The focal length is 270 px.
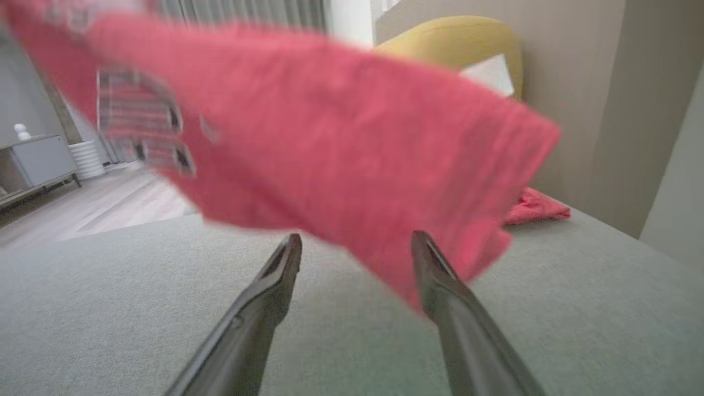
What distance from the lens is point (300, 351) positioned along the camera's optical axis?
0.22 metres

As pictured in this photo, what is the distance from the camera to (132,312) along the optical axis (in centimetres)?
26.5

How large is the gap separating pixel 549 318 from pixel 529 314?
0.02 m

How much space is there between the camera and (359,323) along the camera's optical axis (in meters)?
0.23

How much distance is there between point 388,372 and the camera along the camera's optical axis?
198 millimetres

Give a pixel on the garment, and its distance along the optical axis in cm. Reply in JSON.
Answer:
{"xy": [536, 206], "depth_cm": 32.9}

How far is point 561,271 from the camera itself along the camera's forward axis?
0.27m

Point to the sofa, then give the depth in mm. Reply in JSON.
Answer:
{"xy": [109, 307], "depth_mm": 273}

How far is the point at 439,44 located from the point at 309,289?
59.6 centimetres

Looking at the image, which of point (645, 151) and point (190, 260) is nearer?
point (190, 260)

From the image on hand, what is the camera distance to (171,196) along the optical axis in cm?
189.5

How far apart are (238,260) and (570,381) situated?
12.85 inches

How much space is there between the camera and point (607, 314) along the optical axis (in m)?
0.22

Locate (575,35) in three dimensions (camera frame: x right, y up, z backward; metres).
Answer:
(0.451, 0.374, -0.523)

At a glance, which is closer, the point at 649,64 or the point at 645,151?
the point at 649,64

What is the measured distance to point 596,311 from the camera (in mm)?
225

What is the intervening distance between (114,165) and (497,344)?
439.3cm

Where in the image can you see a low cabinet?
[38,159]

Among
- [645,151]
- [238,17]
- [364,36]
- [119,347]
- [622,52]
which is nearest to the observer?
[119,347]

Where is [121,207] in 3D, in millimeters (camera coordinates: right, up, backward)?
(-1578, 92, -1809)
